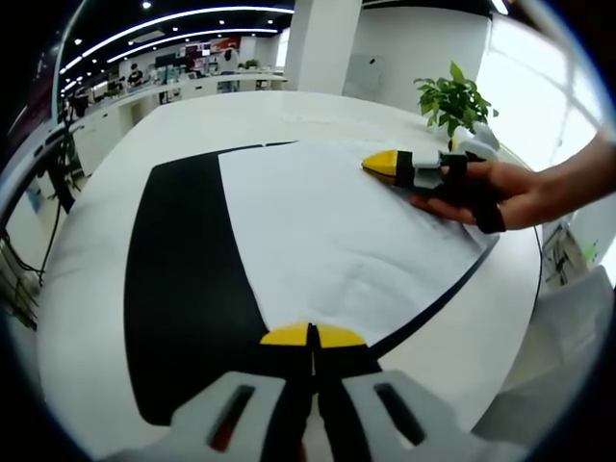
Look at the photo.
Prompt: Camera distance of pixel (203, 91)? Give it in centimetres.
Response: I'd say 151.5 cm.

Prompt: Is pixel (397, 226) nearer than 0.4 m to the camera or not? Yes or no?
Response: yes

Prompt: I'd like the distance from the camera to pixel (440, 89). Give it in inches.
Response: The camera is 23.1 in from pixel (440, 89).

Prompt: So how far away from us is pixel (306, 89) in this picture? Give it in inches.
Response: It's roughly 91.2 in from the lens.

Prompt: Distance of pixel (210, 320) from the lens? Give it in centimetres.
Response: It's roughly 11.4 cm from the lens.

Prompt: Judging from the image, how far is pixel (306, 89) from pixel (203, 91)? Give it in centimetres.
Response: That's roughly 141.8 cm.

